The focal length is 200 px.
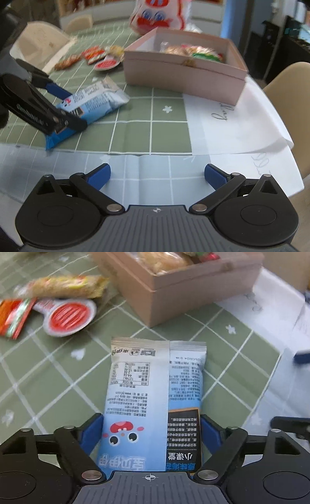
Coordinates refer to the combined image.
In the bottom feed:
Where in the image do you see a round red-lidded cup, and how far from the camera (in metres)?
[67,318], 0.194 metres

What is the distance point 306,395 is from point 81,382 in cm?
25.8

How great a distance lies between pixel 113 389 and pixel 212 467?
0.102m

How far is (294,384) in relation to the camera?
196 millimetres

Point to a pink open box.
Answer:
(175, 265)

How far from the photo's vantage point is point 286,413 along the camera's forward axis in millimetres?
179

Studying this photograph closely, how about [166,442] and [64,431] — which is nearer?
[64,431]

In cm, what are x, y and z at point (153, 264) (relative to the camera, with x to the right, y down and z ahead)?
(-0.1, -14.6, 22.4)

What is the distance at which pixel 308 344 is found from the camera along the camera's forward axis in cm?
23.1

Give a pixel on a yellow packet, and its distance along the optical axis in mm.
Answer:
(67, 286), 198 mm

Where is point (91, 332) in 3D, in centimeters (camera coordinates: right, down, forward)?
(-6.9, -5.0, 20.3)

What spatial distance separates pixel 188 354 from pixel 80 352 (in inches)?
4.28

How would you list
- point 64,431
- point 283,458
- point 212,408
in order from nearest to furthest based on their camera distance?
1. point 283,458
2. point 64,431
3. point 212,408

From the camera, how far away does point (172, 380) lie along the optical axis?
14.9 centimetres

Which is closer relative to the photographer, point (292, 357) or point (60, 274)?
point (292, 357)

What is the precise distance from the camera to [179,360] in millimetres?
158

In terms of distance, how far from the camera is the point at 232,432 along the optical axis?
0.301ft

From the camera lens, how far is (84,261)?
0.883 ft

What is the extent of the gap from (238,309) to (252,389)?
0.119 meters

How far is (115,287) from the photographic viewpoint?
0.237m
